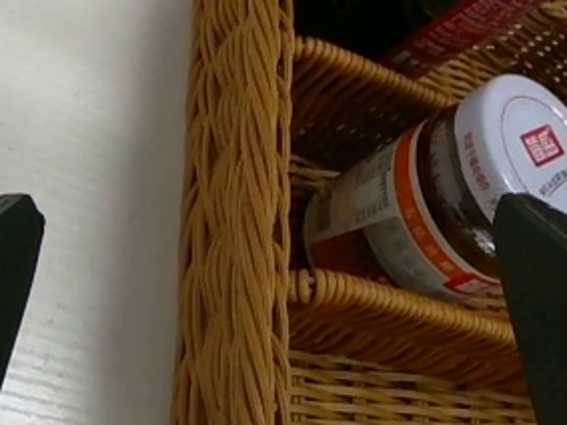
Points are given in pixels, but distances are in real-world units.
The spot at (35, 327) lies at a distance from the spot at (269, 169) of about 8.5 centimeters.
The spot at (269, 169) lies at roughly 23.1 centimeters from the camera.
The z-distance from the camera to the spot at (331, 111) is 29.6 centimeters.
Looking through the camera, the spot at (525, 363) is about 13.6 centimeters away.
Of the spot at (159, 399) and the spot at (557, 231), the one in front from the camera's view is the spot at (557, 231).
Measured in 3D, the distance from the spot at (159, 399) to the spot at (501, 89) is 14.6 centimeters.
